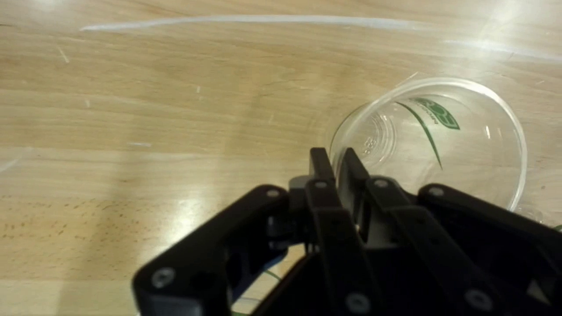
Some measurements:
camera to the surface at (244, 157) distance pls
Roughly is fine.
The surface at (244, 157) sits about 26cm away.
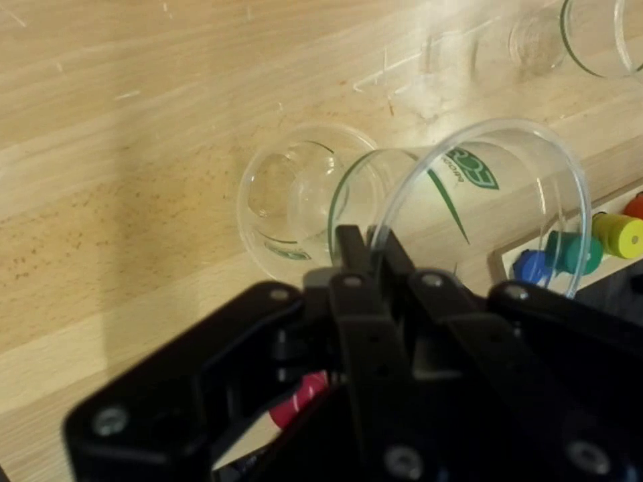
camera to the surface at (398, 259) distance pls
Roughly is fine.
The surface at (398, 259) sits about 14cm away.
